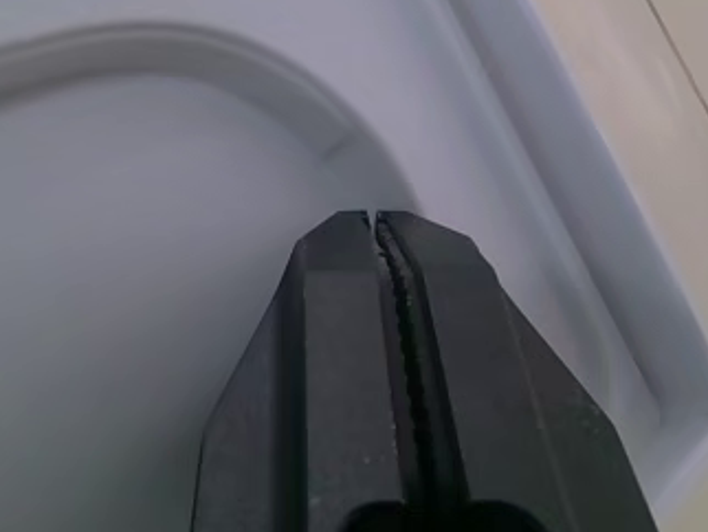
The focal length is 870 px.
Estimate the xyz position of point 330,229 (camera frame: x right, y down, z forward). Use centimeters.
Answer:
(-0.3, -0.4, 9.0)

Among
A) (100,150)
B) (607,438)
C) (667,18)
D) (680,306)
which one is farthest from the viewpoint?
(667,18)

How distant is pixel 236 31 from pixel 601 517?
0.070 meters

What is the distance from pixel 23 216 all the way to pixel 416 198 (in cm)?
5.1

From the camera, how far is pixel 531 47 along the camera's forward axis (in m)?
0.126

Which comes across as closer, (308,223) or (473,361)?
(473,361)

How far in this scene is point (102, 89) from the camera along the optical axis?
0.096 meters

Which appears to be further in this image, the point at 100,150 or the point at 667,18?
the point at 667,18

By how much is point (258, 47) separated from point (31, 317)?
0.043 meters

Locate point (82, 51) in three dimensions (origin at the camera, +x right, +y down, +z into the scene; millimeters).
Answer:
(-31, -24, 95)

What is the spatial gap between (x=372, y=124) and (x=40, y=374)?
53mm

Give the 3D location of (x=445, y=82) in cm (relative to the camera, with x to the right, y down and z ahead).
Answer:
(1.3, -2.7, 12.4)

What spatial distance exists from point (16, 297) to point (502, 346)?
0.159 ft

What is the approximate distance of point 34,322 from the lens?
8.7 cm

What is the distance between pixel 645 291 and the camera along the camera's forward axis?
4.98 inches

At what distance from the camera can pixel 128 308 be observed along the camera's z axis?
92 millimetres

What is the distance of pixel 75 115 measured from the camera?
0.306 ft

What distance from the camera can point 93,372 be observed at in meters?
0.089

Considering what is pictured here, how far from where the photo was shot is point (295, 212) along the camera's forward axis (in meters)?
0.106

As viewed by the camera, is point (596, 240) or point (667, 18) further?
point (667, 18)

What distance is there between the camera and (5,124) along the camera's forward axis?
3.50 inches

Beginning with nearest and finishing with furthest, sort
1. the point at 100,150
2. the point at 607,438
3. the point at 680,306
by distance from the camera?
the point at 607,438 < the point at 100,150 < the point at 680,306
